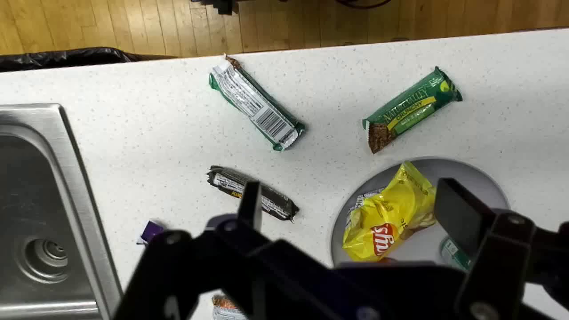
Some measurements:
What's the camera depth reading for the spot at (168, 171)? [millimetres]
450 millimeters.
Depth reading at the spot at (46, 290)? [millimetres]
584 millimeters.
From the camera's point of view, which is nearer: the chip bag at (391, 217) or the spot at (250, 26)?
The chip bag at (391, 217).
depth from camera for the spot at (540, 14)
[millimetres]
1290 millimeters.
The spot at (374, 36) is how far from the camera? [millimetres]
1318 millimeters.
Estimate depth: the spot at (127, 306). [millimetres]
82 millimeters.
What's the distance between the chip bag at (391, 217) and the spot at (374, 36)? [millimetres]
1081 millimeters.
